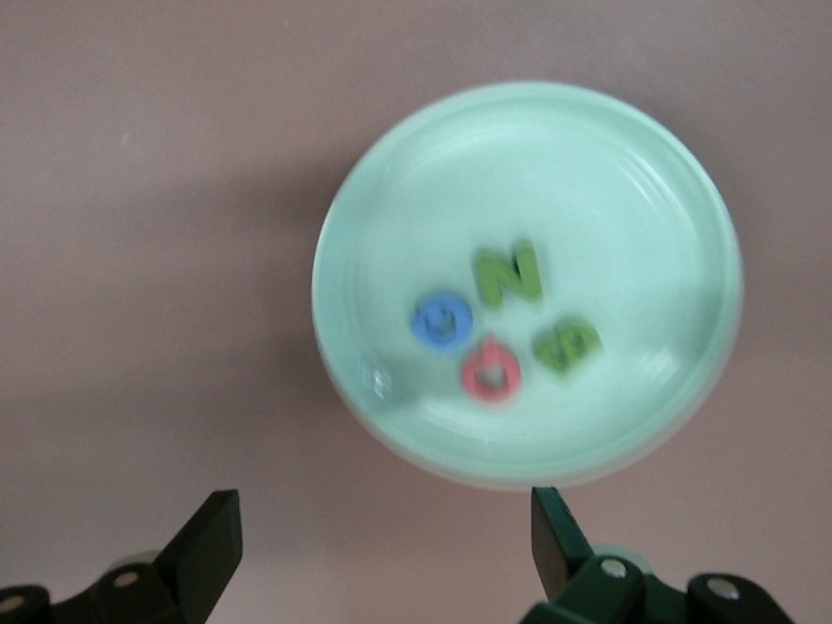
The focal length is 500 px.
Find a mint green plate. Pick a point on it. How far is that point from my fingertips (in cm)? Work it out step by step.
Where the fingertips would meet: at (386, 497), depth ≈ 16.4 cm
Mint green plate: at (675, 209), depth ≈ 23.2 cm
Forward = object depth − fingertip depth = 23.2 − 16.4 = 6.8 cm
Right of the fingertips ≈ 13.0 cm
Down from the fingertips ≈ -10.8 cm
Distance = √(forward² + right² + down²) = √(6.8² + 13.0² + (-10.8)²) = 18.2 cm
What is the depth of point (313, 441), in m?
0.313
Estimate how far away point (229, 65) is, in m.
0.240
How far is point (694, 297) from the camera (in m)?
0.243
